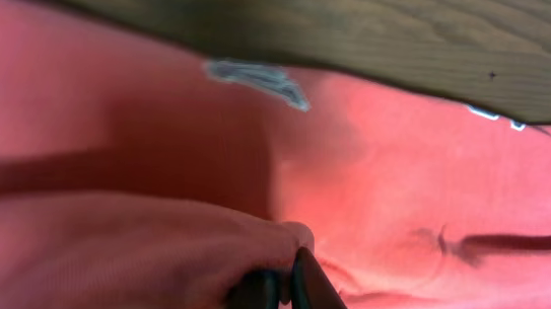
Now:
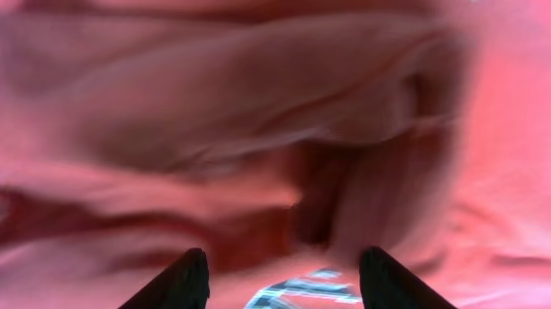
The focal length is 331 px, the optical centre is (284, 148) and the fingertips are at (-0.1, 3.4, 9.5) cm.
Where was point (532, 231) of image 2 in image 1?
[363, 274]
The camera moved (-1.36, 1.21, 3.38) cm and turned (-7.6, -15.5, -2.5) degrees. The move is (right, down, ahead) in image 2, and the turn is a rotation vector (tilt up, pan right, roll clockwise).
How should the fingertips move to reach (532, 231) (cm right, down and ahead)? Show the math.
In image 1: (363, 274)
Lens distortion: small
Without the rotation = (363, 274) rotated by (7.6, 15.5, 2.5) degrees = (456, 242)
Parallax in x = 456 − 532 = -76 px
Pixels from centre = 456 − 284 = 172 px
Depth = (focal length × move right − pixels from centre × move ahead) ÷ parallax = (331 × (-1.36) − 172 × 3.38) ÷ (-76) = (-450.16 − 581.36) ÷ (-76) = -1031.52 ÷ (-76) = 13.6 cm
Right of the camera = (x − centre x) × depth ÷ focal length = (532 − 284) × 13.6 ÷ 331 = 10.2 cm
Down from the camera = (y − centre y) × depth ÷ focal length = (231 − 148) × 13.6 ÷ 331 = 3.4 cm
Offset = (right, down, depth) − fingertips = (10.2, 3.4, 13.6) − (-0.1, 3.4, 9.5) = (10.3, 0.0, 4.1) cm
Between the fingers? no
